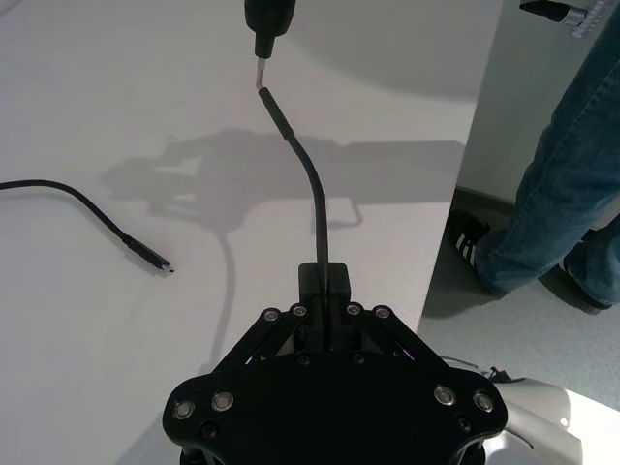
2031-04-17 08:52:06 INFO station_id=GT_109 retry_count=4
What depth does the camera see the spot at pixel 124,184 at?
Roughly 29.6 centimetres

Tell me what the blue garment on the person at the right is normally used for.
Covering the legs

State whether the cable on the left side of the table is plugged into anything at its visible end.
Not plugged in

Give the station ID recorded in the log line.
GT_109

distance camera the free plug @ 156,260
Roughly 25.3 centimetres

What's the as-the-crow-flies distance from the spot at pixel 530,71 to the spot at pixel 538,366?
Roughly 81.4 centimetres

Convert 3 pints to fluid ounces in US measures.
3 US pints equal 48 US fluid ounces.

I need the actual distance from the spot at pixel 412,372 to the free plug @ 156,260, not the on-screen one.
Roughly 19.2 centimetres

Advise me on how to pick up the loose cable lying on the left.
Grip it by the firm housing behind the metal tip rather than pulling on the thin cord.

